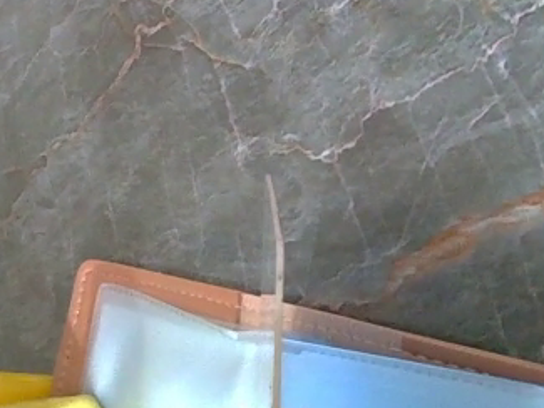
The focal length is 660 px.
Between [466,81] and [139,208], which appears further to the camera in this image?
[139,208]

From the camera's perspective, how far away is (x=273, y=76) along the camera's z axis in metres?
0.151

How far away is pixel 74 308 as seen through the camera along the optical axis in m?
0.185

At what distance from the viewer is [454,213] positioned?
4.74 inches

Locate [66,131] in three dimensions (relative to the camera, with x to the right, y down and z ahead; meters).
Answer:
(-0.064, -0.023, 0.204)

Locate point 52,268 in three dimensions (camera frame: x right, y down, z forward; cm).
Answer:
(-6.8, 2.0, 20.3)

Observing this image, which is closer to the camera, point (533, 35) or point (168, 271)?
point (533, 35)

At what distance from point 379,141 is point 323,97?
0.057 feet

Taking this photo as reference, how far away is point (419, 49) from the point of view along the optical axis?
0.128 meters

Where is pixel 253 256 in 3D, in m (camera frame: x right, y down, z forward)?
(-0.004, 0.012, 0.151)

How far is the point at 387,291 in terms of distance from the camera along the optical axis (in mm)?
128

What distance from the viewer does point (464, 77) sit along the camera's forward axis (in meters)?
0.121

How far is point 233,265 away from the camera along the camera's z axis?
15.5cm

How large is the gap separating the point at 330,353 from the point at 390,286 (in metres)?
0.019

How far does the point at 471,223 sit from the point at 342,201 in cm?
2.8

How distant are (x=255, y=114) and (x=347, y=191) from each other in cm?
3.2

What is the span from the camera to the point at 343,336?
132mm

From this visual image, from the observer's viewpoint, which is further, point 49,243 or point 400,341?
point 49,243

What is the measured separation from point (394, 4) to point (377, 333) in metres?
0.066

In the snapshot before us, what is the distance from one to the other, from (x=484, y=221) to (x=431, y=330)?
0.074ft

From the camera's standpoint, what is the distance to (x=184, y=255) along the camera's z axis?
6.52 inches

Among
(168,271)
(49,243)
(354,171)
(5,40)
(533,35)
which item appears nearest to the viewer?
(533,35)

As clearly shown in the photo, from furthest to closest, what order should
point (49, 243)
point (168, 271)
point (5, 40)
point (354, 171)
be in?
point (5, 40) > point (49, 243) > point (168, 271) > point (354, 171)
